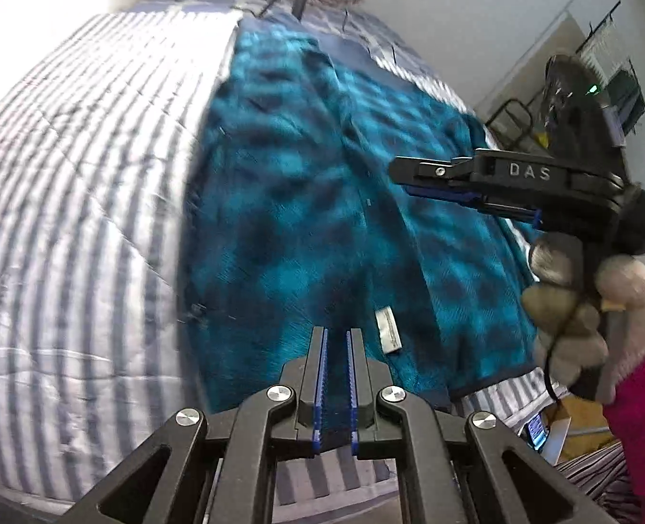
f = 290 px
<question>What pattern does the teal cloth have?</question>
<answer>It has a checked pattern of teal and darker blue.</answer>
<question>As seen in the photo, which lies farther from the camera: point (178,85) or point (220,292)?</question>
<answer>point (178,85)</answer>
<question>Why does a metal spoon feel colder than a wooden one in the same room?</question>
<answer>Metal conducts heat away from your hand faster than wood does.</answer>
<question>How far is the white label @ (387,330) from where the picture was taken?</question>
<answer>7.5 inches</answer>
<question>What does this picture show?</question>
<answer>A robot-style gripper points at a piece of dark cloth lying on bedding, while a gloved hand holds another gripper device at the right.</answer>
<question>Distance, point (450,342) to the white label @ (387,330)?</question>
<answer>2.8 inches</answer>
